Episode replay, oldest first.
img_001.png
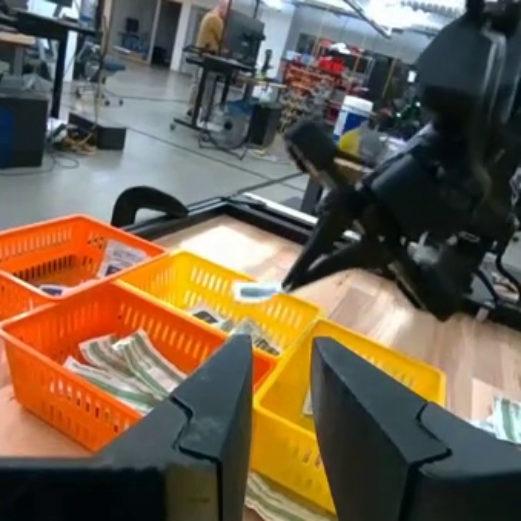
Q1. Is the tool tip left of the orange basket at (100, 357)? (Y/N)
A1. N

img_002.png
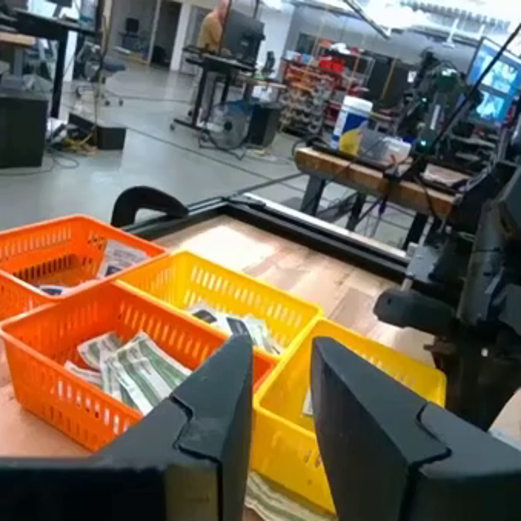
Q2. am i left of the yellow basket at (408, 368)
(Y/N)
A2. Y

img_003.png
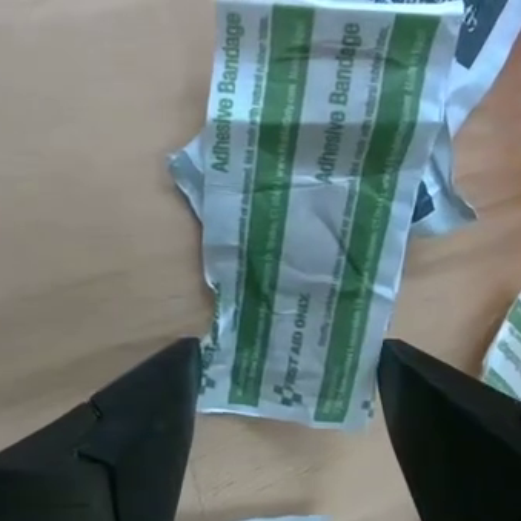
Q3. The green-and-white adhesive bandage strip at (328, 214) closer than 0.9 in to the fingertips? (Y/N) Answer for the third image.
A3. N

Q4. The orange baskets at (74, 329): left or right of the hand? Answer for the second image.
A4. The answer is left.

